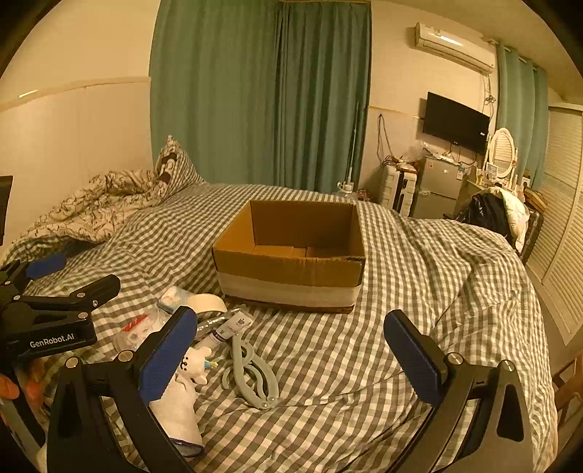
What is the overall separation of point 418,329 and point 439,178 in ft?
5.76

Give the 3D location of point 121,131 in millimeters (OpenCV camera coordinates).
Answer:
(-651, -432, 592)

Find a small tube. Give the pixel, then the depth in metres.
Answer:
[229,329], 0.279 metres

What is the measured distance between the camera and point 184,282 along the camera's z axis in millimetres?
402

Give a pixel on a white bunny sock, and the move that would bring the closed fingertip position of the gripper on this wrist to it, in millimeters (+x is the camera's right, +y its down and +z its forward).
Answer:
[182, 392], offset (-116, 118, 46)

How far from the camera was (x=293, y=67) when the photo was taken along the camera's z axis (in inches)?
70.34

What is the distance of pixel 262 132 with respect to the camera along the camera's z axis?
1888mm

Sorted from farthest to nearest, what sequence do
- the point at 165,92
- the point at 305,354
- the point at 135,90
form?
the point at 165,92
the point at 135,90
the point at 305,354

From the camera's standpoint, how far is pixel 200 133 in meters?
1.11

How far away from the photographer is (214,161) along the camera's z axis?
1.32 m

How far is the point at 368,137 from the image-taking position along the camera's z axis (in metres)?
1.95

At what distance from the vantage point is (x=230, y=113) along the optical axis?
1.32 metres

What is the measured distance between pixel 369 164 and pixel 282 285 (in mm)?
2106

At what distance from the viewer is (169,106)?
0.82 m

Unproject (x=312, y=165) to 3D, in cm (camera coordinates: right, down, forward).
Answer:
(21.4, -82.9, 226.1)

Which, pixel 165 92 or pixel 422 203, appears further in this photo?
pixel 422 203

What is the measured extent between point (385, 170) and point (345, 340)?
6.008 ft

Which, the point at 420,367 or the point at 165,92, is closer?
the point at 420,367

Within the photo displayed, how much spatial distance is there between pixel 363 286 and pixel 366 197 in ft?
5.66
